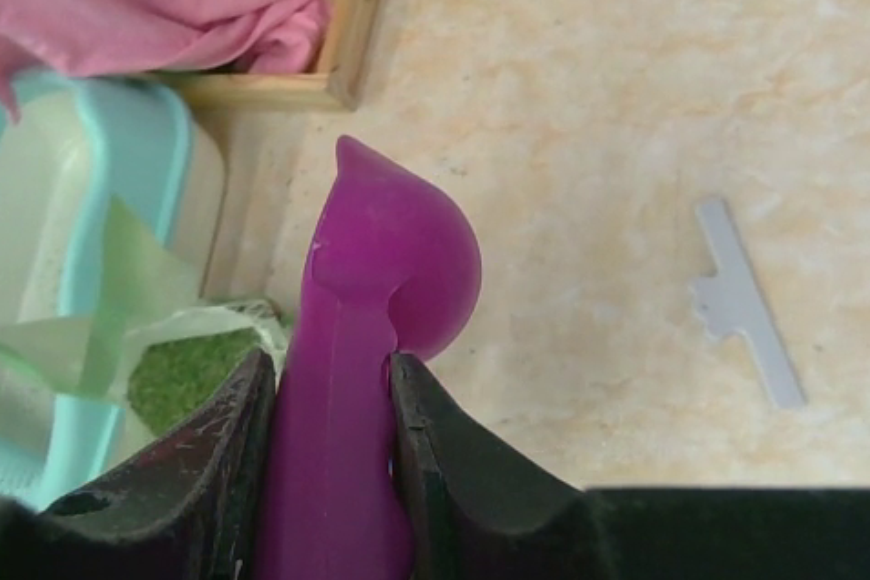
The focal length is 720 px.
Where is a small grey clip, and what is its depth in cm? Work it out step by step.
Location: (730, 303)
Edges: (704, 322), (763, 298)
Apparent size = sqrt((763 - 704)^2 + (322 - 298)^2) = 64 px
Real size: about 4.0 cm
Depth = focal length * real size / apparent size = 720 * 4.0 / 64 = 45.0 cm
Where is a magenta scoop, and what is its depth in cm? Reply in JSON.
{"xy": [393, 261], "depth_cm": 17.7}
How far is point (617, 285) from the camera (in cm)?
52.7
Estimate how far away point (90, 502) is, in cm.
7.4
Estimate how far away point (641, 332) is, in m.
0.511
